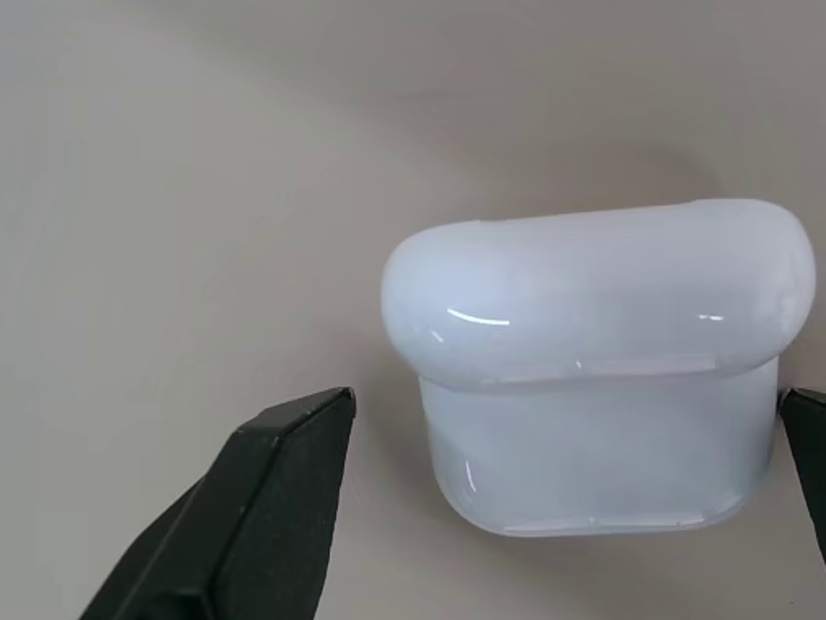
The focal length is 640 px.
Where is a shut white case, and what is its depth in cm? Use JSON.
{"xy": [596, 335], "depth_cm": 7.3}
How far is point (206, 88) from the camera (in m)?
0.093
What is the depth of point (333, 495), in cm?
9.4
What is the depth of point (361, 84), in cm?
9.1
